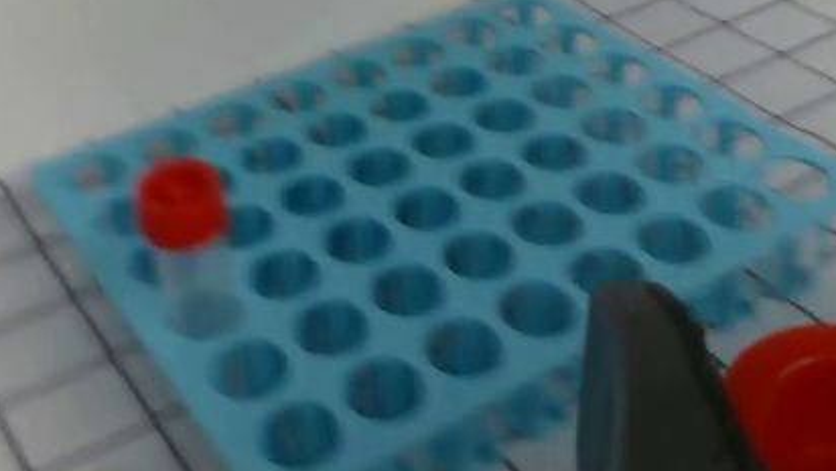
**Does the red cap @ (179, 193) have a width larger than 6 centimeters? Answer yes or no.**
No.

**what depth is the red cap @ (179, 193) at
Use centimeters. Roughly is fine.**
43 centimeters, roughly.

